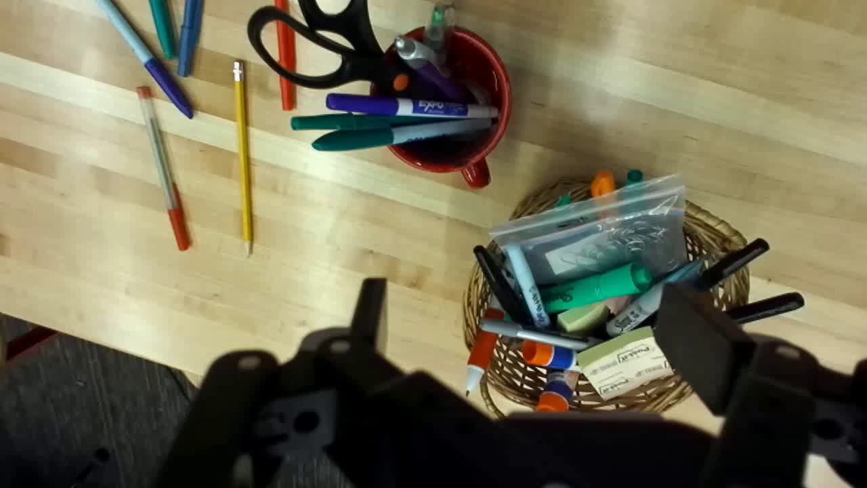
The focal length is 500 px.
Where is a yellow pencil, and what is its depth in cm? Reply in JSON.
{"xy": [239, 65], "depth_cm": 39.8}
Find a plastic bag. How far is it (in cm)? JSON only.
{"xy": [615, 229], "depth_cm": 28.3}
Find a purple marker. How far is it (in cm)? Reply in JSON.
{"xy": [377, 106], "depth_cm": 30.5}
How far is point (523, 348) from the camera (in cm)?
34.0
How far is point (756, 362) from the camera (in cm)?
11.1
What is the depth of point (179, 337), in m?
0.521
